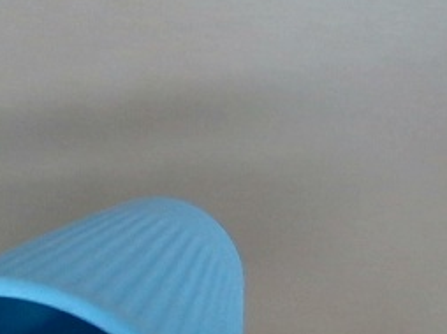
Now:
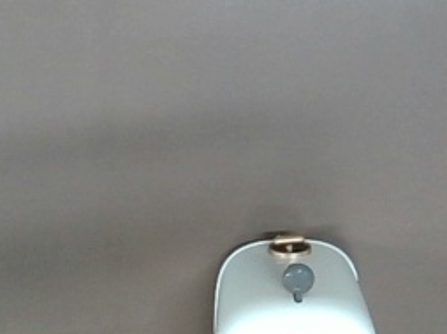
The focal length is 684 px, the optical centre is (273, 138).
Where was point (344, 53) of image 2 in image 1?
[446, 202]
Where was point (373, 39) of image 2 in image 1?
out of view
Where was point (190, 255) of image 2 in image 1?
out of view
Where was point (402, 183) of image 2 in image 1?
out of view
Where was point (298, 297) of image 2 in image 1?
out of view
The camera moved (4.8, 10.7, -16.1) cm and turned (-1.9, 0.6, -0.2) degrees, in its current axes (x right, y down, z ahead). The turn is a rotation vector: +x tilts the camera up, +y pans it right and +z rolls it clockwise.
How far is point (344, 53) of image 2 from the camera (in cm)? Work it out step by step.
Match in image 1: (446, 202)
Lens distortion: small
Without the rotation = (446, 202) rotated by (1.9, -0.6, 0.2) degrees = (438, 180)
Disparity in y = 180 − 53 = 127 px
Pixels from centre = 180 − 138 = 42 px
Depth = (focal length × move down − pixels from centre × move ahead) ÷ disparity = (684 × 10.7 − 42 × (-16.1)) ÷ 127 = (7318.8 − (-676.2)) ÷ 127 = 7995 ÷ 127 = 63.0 cm
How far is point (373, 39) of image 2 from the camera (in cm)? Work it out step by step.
Match in image 1: out of view, so can't triangulate
Depth by eye ≈ 62.8 cm
